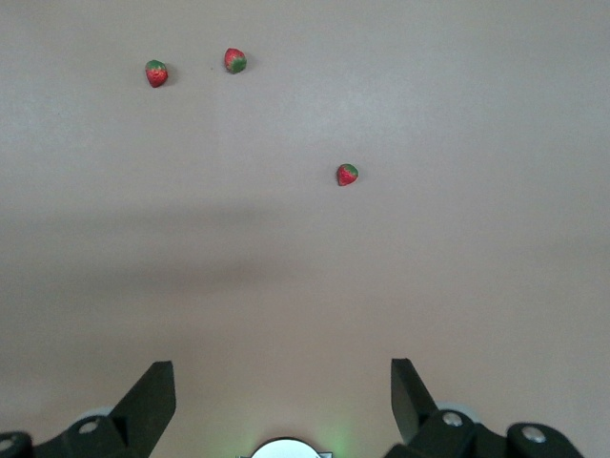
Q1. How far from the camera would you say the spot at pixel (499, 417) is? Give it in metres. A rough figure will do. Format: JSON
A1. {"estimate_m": 0.73}

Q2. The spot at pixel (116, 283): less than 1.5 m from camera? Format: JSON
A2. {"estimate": true}

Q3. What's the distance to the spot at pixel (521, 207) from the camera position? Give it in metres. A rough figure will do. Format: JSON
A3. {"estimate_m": 0.64}

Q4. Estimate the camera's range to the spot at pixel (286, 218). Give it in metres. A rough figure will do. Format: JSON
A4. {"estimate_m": 0.62}

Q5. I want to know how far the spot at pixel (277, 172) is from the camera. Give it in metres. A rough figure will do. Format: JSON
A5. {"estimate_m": 0.61}

